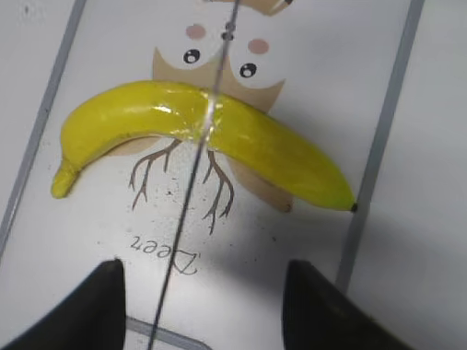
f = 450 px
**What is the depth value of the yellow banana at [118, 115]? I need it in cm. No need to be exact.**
roughly 26 centimeters

